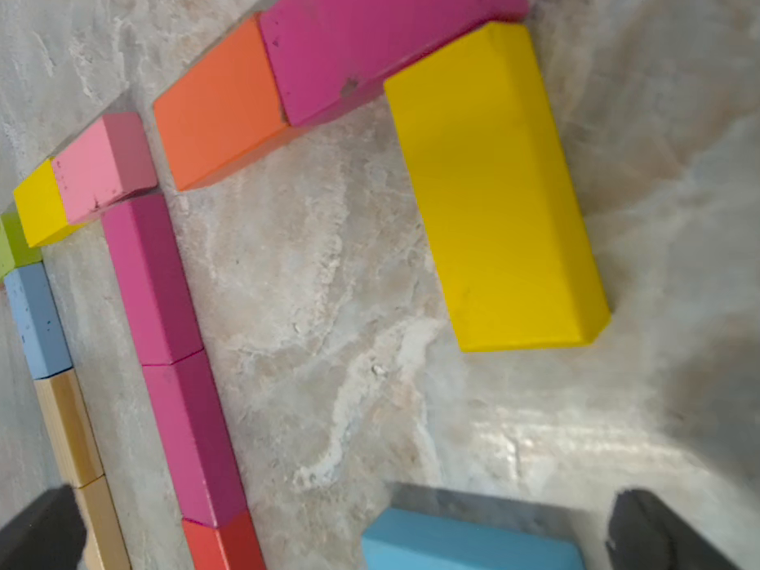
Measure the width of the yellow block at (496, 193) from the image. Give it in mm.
31
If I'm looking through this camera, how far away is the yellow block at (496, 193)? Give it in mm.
107
